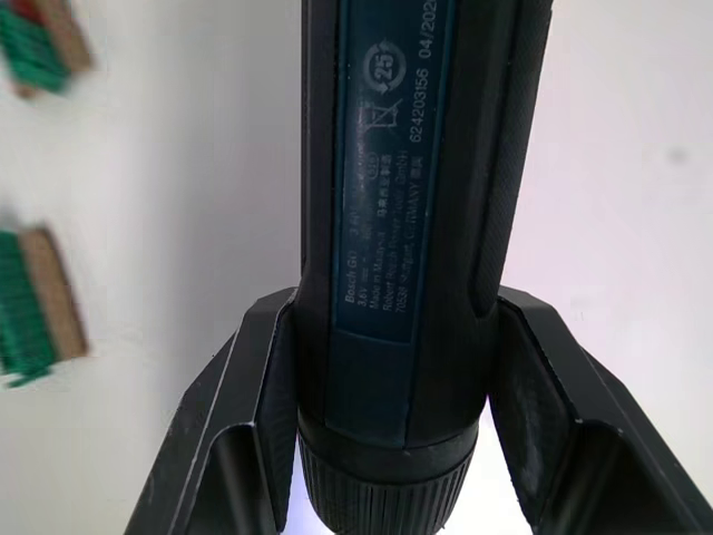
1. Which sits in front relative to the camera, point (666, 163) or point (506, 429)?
point (506, 429)
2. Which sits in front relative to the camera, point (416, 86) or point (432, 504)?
point (416, 86)
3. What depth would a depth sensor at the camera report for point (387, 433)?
75mm
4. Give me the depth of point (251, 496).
63mm
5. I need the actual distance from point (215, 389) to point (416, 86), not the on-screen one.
51mm
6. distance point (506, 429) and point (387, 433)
22mm
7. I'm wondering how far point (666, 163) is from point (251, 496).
134mm
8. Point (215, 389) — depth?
64mm
